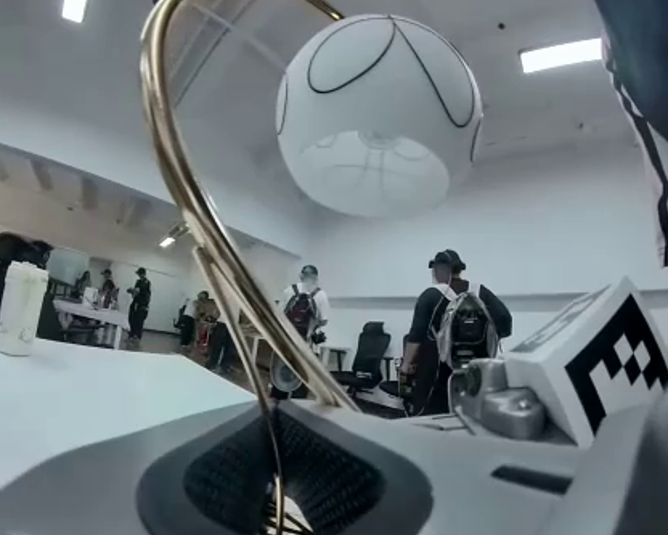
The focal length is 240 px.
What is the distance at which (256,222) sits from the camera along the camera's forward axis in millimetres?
3379

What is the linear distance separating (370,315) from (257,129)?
2976 mm

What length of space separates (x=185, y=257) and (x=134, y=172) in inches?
139.76

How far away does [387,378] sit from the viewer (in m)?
2.885

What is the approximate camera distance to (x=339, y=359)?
315.1 cm

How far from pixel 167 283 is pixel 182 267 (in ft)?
1.892

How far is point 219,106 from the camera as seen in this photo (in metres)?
2.523

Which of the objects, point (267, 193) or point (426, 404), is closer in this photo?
point (426, 404)

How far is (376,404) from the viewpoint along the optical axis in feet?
9.164

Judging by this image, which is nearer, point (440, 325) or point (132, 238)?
point (440, 325)

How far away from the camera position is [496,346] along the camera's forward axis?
1.312 m

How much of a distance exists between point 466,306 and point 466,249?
5.683 feet

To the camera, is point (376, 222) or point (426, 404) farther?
point (376, 222)

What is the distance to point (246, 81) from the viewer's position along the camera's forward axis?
2.236 meters

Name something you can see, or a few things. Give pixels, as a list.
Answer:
- gold stem (187, 183)
- white cup (23, 307)
- globe (378, 116)

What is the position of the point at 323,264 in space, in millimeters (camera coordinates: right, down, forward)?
(-165, -54, 3965)

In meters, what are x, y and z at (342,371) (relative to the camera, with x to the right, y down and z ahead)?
(0.153, 1.379, 3.088)

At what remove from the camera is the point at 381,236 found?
11.547ft
